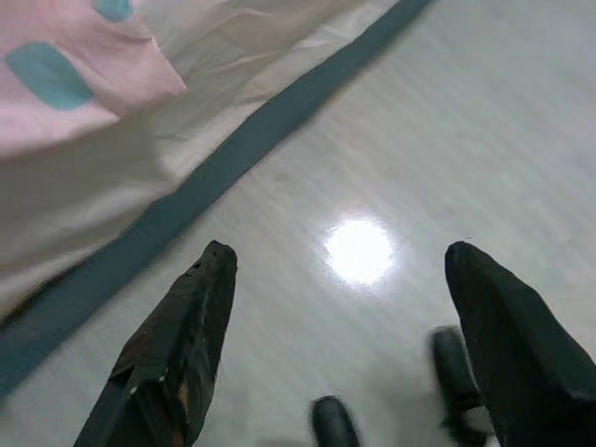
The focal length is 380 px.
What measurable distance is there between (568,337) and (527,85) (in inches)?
37.82

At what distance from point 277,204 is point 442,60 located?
50.6 centimetres

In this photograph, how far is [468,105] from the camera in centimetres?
81.9

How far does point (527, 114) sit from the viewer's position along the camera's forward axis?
824mm

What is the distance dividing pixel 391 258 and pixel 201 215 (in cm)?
36.0

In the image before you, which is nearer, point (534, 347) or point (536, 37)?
point (534, 347)

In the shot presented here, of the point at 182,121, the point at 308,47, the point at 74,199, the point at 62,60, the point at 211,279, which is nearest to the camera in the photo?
the point at 211,279

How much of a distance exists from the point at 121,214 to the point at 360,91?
0.57 metres

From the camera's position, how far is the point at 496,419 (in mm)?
76

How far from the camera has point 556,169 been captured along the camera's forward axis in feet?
2.60

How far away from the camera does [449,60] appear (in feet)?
2.77

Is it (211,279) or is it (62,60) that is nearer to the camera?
(211,279)

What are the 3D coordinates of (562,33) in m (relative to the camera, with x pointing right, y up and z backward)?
(0.614, 0.444, -0.874)

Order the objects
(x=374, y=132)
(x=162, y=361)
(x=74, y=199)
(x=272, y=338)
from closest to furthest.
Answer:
(x=162, y=361)
(x=74, y=199)
(x=272, y=338)
(x=374, y=132)

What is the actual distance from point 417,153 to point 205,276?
0.75 m

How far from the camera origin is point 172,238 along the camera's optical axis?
686 millimetres

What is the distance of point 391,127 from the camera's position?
78.3 cm

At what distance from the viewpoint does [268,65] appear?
1.658ft

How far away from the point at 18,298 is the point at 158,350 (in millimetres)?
419

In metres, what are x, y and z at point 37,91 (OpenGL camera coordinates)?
(-0.178, 0.090, -0.257)

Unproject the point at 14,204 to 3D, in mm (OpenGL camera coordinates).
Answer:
(-218, 15, -290)

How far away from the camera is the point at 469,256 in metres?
0.10
